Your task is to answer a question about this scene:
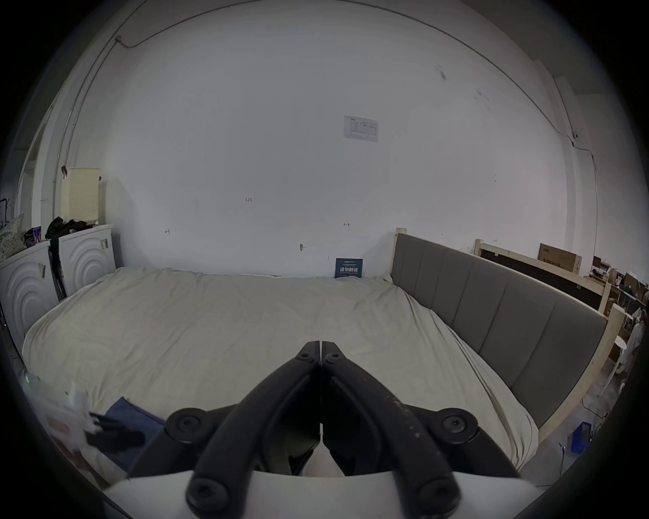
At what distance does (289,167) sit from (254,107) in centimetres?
50.2

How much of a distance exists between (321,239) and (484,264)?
899 mm

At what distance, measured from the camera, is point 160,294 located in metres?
0.70

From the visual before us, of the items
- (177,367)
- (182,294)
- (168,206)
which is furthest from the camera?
(168,206)

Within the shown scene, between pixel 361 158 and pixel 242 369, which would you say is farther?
pixel 361 158

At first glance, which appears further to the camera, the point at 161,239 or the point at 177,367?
the point at 161,239

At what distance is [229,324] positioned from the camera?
1.986ft

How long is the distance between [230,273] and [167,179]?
830 mm

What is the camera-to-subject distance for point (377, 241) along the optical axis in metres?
1.22

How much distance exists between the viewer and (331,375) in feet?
0.25

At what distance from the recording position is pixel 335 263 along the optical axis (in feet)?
4.03

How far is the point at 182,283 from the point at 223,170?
0.72m

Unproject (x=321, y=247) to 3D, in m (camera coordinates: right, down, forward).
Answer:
(-0.021, -0.081, 1.194)

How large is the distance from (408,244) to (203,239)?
125.9 centimetres

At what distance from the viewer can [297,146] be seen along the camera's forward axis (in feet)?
3.35

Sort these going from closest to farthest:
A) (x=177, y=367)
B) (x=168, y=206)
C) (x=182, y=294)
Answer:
(x=177, y=367)
(x=182, y=294)
(x=168, y=206)

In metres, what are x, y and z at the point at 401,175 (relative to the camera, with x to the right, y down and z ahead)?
(0.502, -0.554, 1.122)

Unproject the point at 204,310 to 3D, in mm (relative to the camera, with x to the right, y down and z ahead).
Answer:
(-483, 203, 661)

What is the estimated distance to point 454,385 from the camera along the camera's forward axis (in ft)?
1.17

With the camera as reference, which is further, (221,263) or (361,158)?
(221,263)

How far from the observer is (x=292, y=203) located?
111.1 cm

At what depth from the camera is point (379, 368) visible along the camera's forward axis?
457 mm

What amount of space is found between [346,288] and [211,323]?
67.6 centimetres
